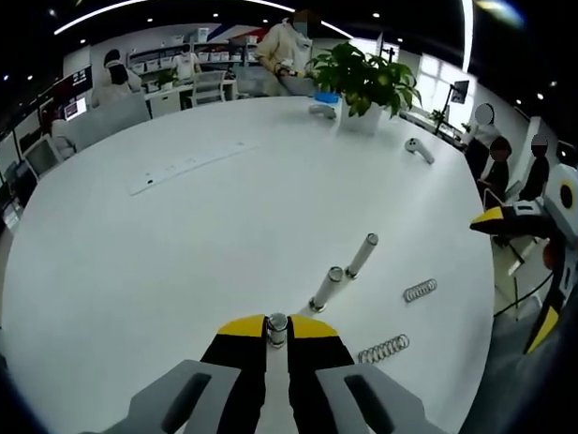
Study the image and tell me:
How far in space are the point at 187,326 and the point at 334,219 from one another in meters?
0.219

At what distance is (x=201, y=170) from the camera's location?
331 mm

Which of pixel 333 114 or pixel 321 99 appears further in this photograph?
pixel 321 99

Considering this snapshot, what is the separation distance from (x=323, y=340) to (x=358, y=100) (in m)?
0.645

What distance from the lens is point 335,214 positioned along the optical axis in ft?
0.905

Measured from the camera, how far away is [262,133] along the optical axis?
0.497m

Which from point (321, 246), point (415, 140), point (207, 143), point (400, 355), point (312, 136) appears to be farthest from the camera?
point (415, 140)

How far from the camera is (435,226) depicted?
0.289 m

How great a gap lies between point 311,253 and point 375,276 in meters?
0.079

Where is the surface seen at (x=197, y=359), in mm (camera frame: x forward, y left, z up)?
(119, 75, -116)

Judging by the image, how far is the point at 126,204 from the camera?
0.242m

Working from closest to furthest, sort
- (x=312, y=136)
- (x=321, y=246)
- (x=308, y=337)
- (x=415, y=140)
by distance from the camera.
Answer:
(x=308, y=337) → (x=321, y=246) → (x=312, y=136) → (x=415, y=140)

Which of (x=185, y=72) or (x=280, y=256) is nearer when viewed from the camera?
(x=280, y=256)

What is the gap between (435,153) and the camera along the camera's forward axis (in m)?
0.713

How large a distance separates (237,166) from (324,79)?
496 mm

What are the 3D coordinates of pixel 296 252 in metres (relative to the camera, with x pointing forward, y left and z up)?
(0.218, -0.008, -0.039)

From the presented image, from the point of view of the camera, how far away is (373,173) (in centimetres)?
39.5

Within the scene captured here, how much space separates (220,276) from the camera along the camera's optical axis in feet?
0.601

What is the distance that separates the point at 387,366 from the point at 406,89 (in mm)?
736

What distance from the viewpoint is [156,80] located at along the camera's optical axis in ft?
7.261

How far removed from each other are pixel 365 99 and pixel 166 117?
78.3 centimetres

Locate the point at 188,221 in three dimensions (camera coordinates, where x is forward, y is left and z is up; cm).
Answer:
(23.3, 12.9, -0.5)

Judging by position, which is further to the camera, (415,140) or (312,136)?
(415,140)
